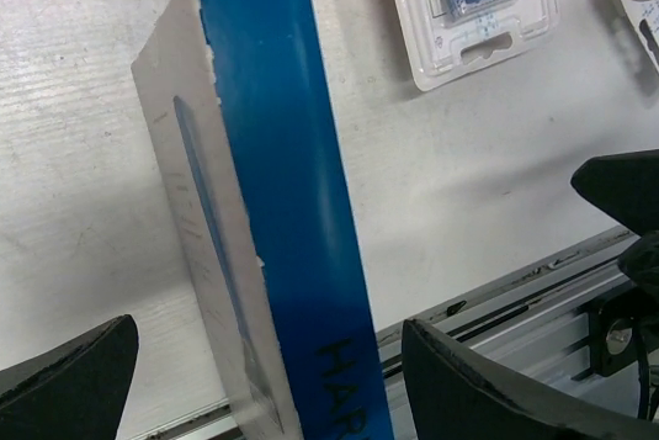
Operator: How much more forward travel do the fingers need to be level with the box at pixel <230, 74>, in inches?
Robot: 1.4 in
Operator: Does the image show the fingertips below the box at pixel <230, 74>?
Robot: Yes
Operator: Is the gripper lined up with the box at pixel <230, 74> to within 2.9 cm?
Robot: No
